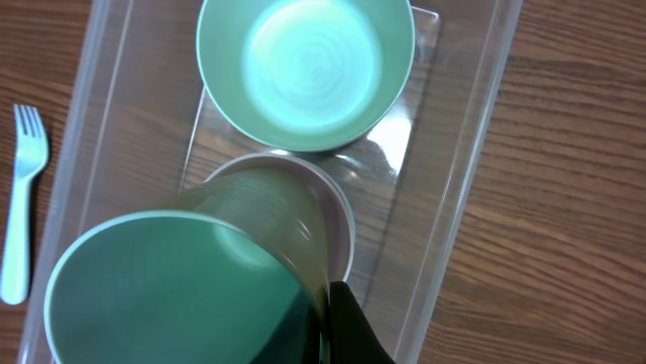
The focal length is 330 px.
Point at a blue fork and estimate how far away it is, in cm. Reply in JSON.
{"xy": [21, 192], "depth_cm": 25.3}
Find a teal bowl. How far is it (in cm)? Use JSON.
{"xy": [302, 61], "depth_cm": 22.1}
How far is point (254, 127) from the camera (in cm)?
19.5
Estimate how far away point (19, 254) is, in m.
0.259
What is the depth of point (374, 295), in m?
0.247
